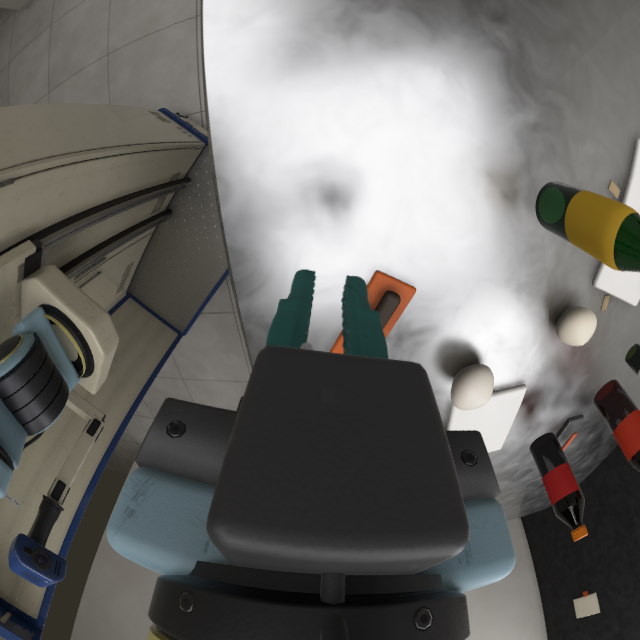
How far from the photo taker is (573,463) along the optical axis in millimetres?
551

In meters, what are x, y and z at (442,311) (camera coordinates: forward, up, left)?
(0.308, 0.010, -0.137)

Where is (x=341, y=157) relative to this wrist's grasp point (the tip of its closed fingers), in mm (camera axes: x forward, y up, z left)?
(61, 123, -14)

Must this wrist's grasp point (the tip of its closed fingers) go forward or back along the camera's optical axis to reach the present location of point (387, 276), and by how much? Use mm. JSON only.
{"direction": "forward", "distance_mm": 115}

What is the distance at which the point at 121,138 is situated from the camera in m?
0.421

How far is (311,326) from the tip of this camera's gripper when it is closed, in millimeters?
162

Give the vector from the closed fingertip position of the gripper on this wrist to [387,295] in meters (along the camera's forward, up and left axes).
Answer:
(0.109, 0.004, -0.060)

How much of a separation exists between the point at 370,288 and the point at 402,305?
0.040 metres

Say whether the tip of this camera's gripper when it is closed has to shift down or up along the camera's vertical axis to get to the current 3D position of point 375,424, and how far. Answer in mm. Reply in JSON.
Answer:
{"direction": "down", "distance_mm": 34}

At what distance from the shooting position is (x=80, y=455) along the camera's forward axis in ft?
1.333

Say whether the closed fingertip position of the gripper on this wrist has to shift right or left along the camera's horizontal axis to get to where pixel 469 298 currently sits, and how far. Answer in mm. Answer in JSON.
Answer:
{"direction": "right", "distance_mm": 162}

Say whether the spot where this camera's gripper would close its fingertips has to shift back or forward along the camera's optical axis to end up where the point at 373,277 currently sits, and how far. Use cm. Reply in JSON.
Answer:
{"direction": "forward", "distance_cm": 11.6}

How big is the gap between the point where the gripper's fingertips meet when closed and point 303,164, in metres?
0.137

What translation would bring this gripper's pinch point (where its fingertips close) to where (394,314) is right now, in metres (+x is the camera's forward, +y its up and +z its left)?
(0.136, -0.014, -0.074)

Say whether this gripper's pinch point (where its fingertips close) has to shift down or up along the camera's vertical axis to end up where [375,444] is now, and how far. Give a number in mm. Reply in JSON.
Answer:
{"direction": "down", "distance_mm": 36}

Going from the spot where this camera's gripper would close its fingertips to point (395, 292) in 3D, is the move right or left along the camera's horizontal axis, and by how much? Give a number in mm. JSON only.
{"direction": "right", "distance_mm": 70}

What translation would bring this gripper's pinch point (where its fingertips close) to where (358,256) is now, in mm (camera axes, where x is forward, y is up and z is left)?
(112, 42, -32)

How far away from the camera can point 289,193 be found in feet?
0.816

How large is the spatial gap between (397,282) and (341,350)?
102 mm

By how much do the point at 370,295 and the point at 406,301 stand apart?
3.9 centimetres
